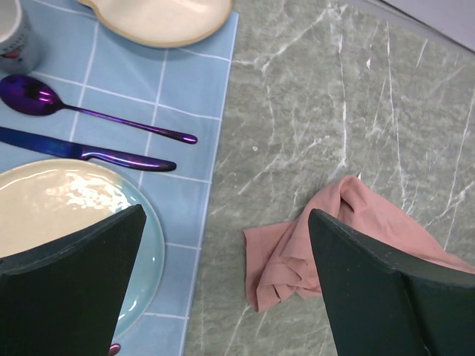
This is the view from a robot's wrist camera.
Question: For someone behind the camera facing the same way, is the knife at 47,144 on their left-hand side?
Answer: Yes

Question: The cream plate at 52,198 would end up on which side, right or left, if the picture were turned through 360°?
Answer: Left

